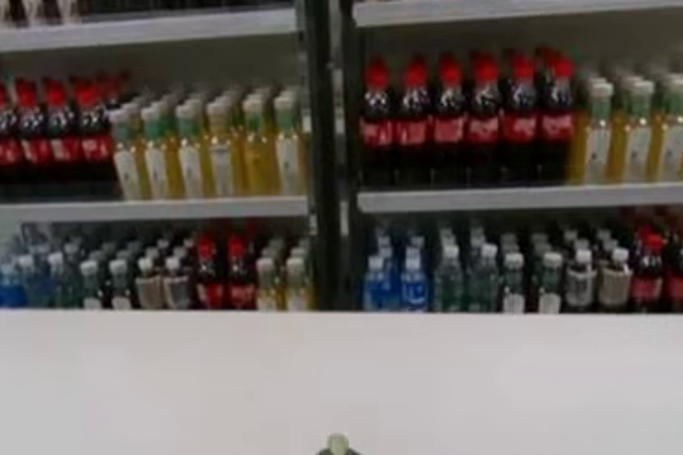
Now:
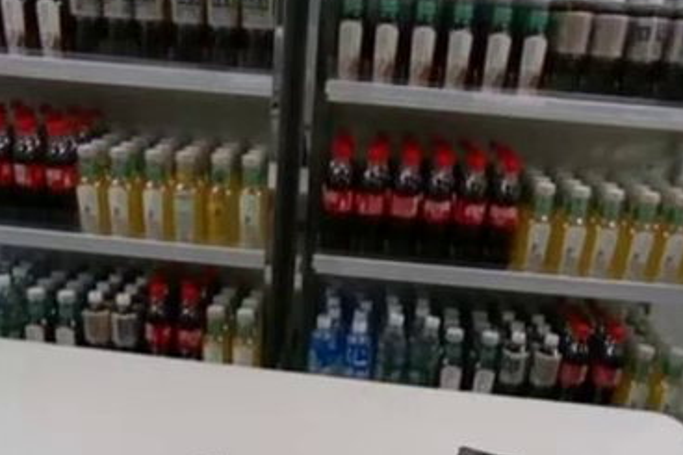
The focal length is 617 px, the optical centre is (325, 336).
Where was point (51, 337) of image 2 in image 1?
[107, 307]
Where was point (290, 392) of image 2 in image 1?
[341, 334]
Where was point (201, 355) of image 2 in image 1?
[254, 310]
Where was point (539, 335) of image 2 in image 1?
[605, 251]
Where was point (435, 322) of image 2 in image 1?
[492, 250]
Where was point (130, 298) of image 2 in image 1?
[180, 260]
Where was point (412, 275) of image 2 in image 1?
[464, 203]
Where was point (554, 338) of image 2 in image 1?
[622, 253]
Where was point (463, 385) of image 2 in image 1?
[527, 310]
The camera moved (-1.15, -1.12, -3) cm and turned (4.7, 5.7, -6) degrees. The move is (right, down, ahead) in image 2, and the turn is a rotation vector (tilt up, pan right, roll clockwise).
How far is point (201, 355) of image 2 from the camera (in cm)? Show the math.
In image 1: (254, 310)
Lens distortion: small
Without the rotation = (254, 310) rotated by (-4.7, -5.7, 6) degrees = (192, 350)
Parallax in x = 192 - 201 = -9 px, too small to triangulate
Depth ≈ 148.0 cm
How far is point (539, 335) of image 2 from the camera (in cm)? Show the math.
In image 1: (605, 251)
Lens distortion: small
Without the rotation = (605, 251) rotated by (-4.7, -5.7, 6) degrees = (537, 330)
Parallax in y = 330 - 335 = -5 px, too small to triangulate
Depth ≈ 143.1 cm
